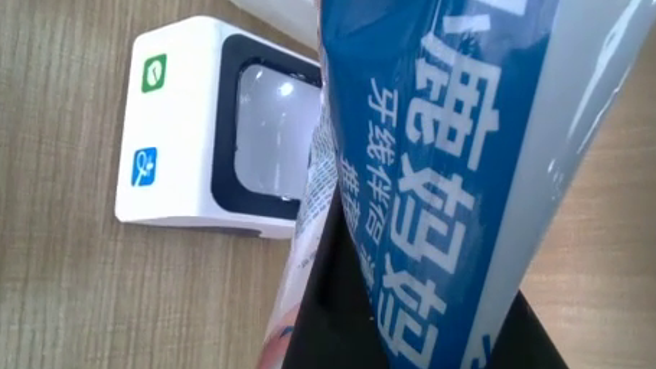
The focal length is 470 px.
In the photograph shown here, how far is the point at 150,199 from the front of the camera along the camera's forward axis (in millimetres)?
223

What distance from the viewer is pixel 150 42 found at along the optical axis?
0.238m

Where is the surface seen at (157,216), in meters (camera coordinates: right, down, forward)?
(-0.078, 0.015, 0.221)

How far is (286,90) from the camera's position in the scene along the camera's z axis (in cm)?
26.5

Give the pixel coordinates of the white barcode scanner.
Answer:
(215, 149)

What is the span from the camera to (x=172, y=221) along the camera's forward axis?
0.227 metres

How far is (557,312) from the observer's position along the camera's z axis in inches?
15.88

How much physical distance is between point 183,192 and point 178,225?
0.034 meters

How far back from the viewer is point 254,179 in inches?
9.45

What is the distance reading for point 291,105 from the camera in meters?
0.267

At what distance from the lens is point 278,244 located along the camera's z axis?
30.7 centimetres

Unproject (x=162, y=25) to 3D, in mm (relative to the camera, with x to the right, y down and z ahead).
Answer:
(-89, -86, 259)
